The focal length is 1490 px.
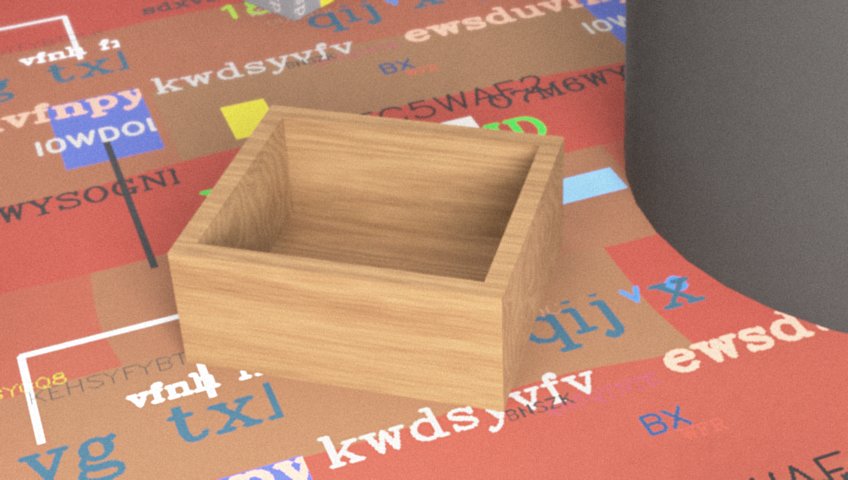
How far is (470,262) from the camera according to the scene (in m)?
0.452

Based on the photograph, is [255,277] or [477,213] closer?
[255,277]

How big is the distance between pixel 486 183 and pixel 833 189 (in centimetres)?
10.5

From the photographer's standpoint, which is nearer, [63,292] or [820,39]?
[820,39]

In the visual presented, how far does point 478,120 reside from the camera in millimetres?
526

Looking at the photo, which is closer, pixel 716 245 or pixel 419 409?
pixel 419 409

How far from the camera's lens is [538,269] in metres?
0.427

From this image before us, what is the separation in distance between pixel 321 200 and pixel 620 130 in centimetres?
11.3

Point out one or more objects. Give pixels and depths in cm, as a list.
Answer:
- tray [378,221]: 47.1 cm

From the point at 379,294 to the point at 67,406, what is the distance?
95 millimetres

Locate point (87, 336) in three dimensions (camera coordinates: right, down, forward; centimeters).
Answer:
(-9.9, 2.8, 43.6)

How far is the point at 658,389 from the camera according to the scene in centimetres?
40.6

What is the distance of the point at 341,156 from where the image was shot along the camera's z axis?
461 mm

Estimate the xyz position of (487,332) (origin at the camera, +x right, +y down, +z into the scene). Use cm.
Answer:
(1.7, 2.4, 38.7)

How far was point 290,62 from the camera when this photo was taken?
566 mm

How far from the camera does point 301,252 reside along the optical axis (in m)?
0.460

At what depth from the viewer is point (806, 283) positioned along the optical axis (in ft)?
1.377

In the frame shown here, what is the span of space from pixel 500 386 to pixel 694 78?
0.103m
